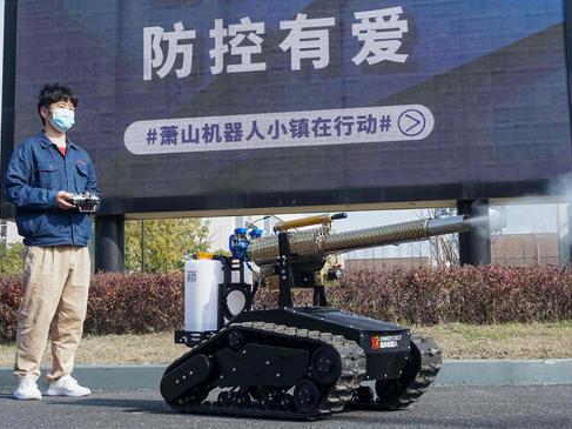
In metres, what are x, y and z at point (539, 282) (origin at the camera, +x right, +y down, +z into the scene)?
(2.62, 0.70, 8.34)

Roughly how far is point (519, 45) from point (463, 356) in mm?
5232

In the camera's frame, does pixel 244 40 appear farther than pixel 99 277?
Yes

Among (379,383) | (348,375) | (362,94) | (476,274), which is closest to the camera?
(348,375)

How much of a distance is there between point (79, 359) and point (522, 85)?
20.8ft

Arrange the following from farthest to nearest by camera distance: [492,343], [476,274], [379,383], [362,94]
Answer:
1. [362,94]
2. [476,274]
3. [492,343]
4. [379,383]

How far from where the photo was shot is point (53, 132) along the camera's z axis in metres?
5.20

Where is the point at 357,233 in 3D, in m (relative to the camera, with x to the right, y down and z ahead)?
(0.37, 0.10, 4.19)

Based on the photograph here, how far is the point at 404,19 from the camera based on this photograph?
10.5 m

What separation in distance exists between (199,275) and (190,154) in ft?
20.5

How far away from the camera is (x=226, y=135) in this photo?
10.6 metres

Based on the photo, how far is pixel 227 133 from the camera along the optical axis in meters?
10.6

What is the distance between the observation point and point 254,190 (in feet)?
34.5

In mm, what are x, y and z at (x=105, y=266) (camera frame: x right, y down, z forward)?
(-2532, 724, 11417)

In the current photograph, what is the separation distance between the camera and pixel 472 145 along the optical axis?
10.2 m

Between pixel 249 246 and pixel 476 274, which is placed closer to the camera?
pixel 249 246

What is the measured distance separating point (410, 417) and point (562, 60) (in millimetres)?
7493

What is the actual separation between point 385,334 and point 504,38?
23.9 feet

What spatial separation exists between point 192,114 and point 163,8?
5.21 ft

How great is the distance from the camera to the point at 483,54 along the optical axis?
10251mm

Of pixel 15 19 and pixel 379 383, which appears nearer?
pixel 379 383

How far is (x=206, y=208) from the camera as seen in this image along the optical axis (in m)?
10.6

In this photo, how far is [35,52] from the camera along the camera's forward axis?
37.1 ft
